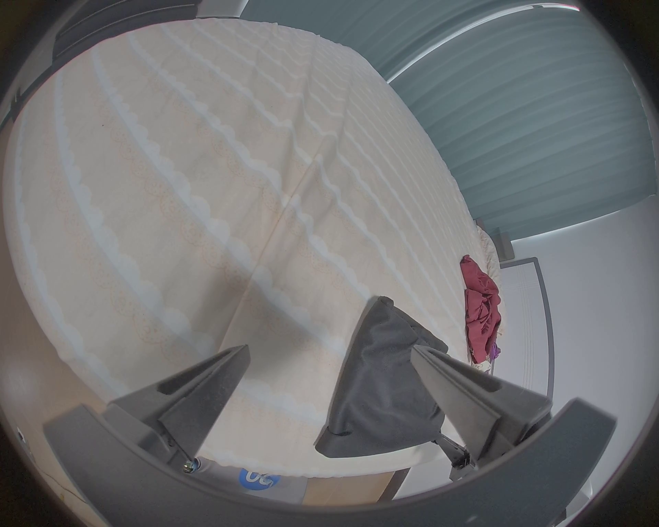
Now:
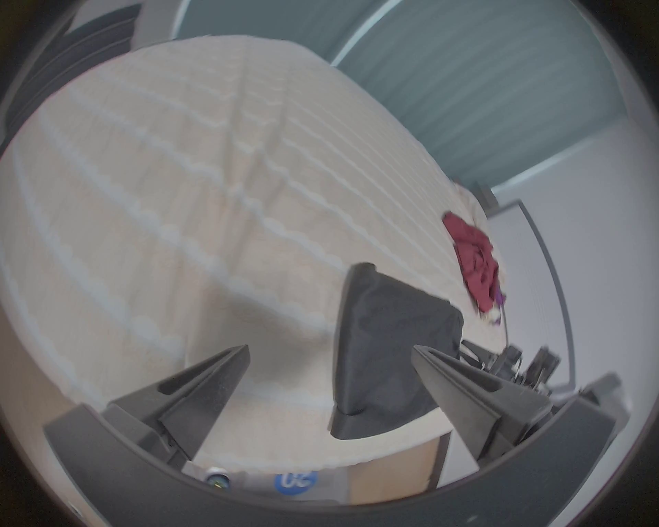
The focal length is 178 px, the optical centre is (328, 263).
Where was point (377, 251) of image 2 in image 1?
[400, 286]
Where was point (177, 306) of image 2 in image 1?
[213, 308]
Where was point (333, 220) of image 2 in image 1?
[370, 249]
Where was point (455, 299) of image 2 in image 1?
[454, 344]
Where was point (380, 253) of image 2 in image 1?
[402, 288]
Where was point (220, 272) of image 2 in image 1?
[262, 282]
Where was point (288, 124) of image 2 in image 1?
[346, 140]
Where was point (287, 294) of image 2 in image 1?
[318, 315]
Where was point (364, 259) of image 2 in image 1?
[386, 292]
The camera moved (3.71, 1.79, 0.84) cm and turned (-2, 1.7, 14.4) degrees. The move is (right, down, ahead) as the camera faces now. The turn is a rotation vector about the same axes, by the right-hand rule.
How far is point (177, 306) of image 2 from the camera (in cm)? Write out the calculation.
Match in image 1: (213, 308)
Lens distortion: too large to triangulate
Depth by eye ≈ 11.2 cm
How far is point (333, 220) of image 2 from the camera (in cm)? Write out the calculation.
Match in image 1: (370, 249)
Lens distortion: small
With the camera's turn undone = (370, 249) rotated by (2, -1.7, -14.4) degrees = (359, 234)
Parallax in x = 359 - 333 = 26 px
Pixels from centre = 359 - 328 = 31 px
Depth = (focal length * move right - pixels from centre * move ahead) / parallax = (178 * 3.71 - 31 * 0.84) / 26 = (660.38 - 26.04) / 26 = 634.34 / 26 = 24.4 cm
